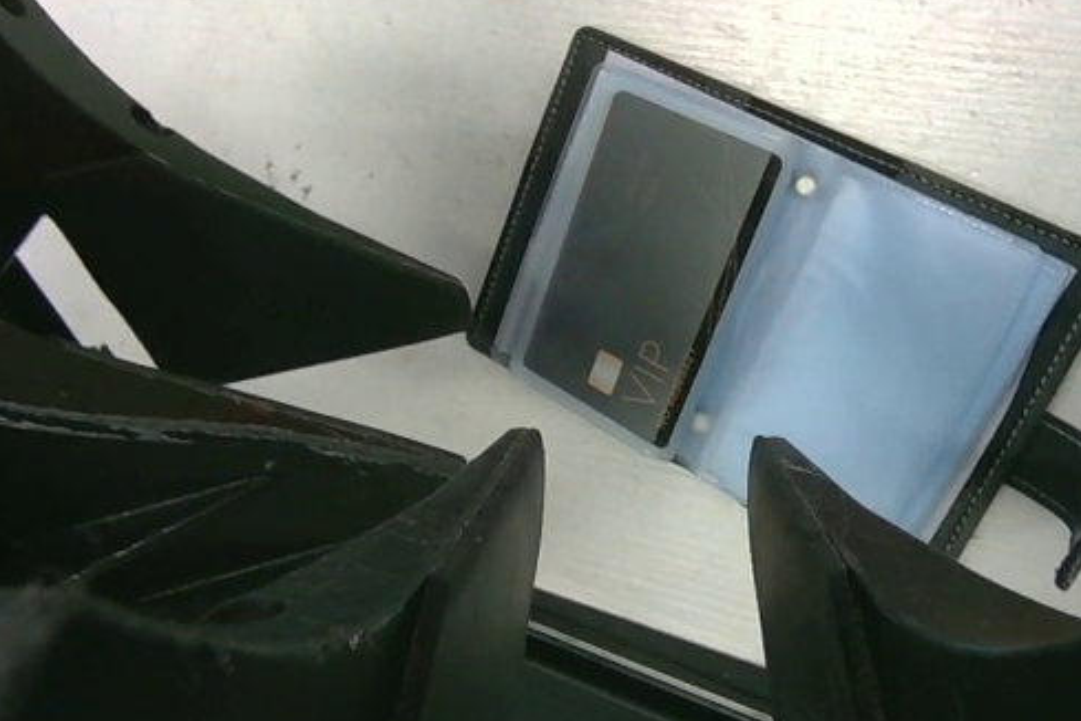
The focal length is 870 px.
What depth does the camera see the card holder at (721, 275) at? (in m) 0.233
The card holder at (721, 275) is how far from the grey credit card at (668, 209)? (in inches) 0.9
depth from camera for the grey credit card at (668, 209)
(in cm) 23.7
